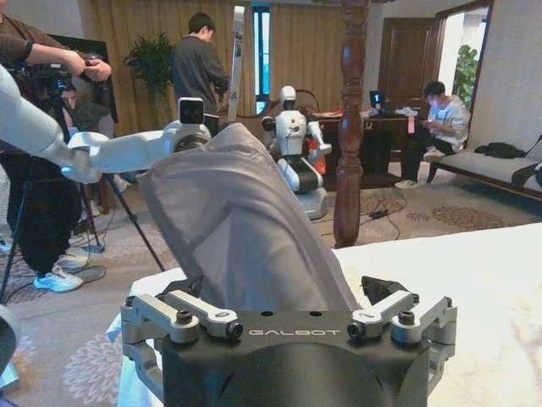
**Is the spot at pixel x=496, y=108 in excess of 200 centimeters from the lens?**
Yes.

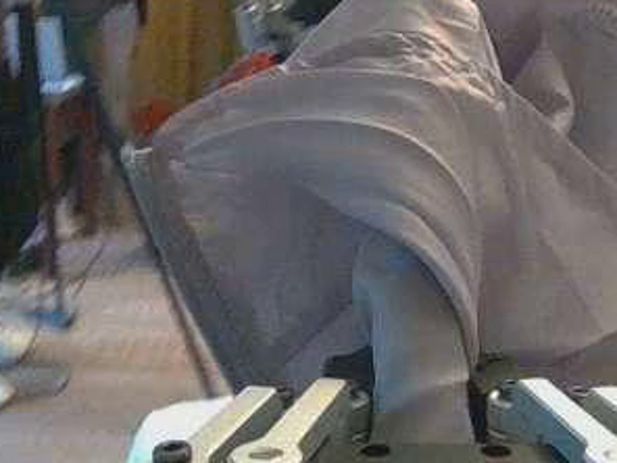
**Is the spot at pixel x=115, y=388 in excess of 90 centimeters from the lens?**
Yes.

